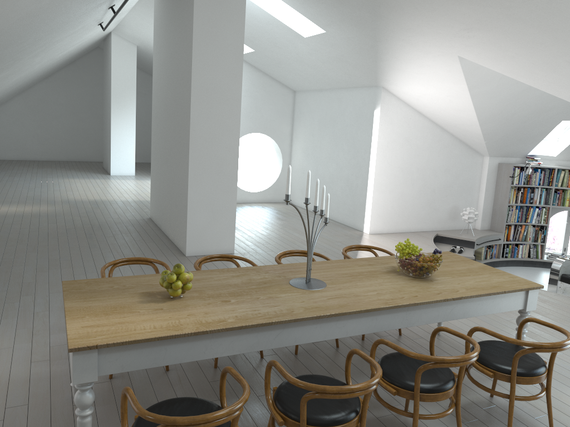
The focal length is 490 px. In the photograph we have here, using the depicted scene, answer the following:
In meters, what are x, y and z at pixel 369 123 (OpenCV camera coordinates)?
(1.52, -1.35, 8.84)

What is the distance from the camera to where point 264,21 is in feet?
26.3

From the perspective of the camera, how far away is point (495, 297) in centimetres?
362

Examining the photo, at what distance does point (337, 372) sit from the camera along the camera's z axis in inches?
153

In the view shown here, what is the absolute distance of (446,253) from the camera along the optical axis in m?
4.58

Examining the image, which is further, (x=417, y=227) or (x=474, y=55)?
(x=417, y=227)

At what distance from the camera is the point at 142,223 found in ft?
28.2

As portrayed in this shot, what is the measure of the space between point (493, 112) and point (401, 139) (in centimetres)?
161

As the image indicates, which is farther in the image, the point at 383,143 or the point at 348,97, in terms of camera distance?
the point at 348,97

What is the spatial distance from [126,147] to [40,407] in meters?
12.4

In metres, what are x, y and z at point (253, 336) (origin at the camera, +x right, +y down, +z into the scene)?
(-0.18, 0.78, 2.80)

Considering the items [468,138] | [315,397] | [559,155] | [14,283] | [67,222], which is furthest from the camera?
[559,155]

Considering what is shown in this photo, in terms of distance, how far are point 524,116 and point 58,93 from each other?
15300 mm

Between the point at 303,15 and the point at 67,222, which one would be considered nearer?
the point at 303,15

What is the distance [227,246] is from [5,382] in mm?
3816

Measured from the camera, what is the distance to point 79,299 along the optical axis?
9.65 feet

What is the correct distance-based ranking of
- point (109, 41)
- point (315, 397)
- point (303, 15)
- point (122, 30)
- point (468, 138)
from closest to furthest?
point (315, 397), point (303, 15), point (468, 138), point (122, 30), point (109, 41)

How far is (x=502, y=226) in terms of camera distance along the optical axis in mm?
9742

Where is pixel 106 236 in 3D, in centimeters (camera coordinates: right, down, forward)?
(-276, 58, 762)

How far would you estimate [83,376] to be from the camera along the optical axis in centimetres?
241

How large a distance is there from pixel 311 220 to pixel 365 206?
51.2 inches

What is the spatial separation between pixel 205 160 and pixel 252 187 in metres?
7.43

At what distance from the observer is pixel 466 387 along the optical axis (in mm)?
3771
